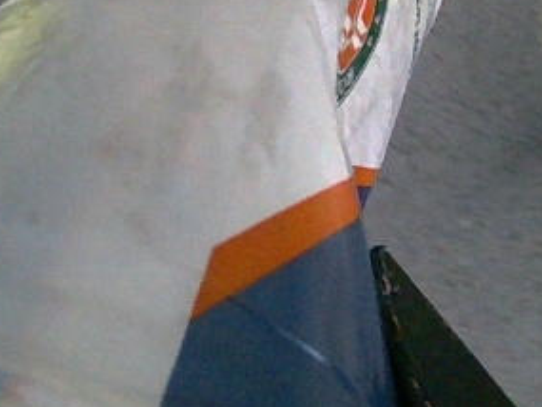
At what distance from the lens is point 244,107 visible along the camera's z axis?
0.078 metres

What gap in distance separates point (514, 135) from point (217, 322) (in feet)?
1.113

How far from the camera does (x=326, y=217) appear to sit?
0.078 m

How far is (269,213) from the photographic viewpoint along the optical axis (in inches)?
2.87

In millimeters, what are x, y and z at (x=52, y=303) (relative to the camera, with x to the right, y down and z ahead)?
(-18, 8, 64)

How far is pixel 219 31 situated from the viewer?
0.084 metres

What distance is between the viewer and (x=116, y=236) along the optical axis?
6.7 centimetres

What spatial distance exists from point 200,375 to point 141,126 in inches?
0.94

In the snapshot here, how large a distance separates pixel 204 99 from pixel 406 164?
0.280 meters

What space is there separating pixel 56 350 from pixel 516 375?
351 millimetres

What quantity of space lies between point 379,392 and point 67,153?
37 mm

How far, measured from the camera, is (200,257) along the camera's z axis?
0.068 metres

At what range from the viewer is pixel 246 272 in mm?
69

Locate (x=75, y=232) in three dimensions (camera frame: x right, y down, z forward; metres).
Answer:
(-0.017, 0.002, 0.066)

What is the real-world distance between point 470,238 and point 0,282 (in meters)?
0.324

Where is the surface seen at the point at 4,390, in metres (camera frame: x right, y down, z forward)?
(-0.020, 0.014, 0.059)

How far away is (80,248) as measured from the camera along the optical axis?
0.066 m

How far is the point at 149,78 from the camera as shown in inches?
3.01
